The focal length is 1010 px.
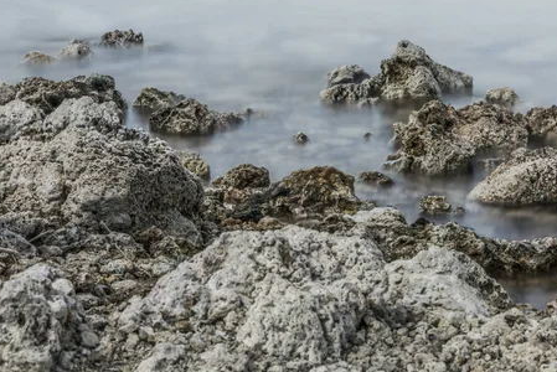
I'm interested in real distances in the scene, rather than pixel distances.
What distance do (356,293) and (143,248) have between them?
7.99 ft

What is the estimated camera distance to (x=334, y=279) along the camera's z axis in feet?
15.6

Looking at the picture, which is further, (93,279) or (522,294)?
(522,294)

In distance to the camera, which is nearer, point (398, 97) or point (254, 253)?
point (254, 253)

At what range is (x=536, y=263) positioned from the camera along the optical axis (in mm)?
8960

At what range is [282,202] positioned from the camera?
10.1 m

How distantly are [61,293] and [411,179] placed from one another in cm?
828

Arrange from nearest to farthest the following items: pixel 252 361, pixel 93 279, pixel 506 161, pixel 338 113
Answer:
pixel 252 361 < pixel 93 279 < pixel 506 161 < pixel 338 113

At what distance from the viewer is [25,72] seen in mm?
17635

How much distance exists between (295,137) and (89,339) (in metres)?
10.1

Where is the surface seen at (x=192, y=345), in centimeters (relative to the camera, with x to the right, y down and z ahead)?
(-34, 63, 403)

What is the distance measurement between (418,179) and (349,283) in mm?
7584

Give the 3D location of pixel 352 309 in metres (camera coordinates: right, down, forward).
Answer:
(0.32, 0.53, 4.32)

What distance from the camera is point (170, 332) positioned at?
13.6ft

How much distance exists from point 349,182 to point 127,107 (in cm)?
608

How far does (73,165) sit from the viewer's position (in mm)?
7212

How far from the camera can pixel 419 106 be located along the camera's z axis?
15.2 metres

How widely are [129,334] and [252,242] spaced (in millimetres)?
802

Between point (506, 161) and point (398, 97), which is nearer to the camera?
point (506, 161)

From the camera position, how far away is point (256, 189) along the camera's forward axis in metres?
11.0

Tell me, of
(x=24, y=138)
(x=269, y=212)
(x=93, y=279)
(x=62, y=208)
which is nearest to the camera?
(x=93, y=279)

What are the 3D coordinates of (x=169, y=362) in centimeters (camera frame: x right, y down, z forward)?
(-42, 68, 389)

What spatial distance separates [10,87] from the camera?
11958 mm
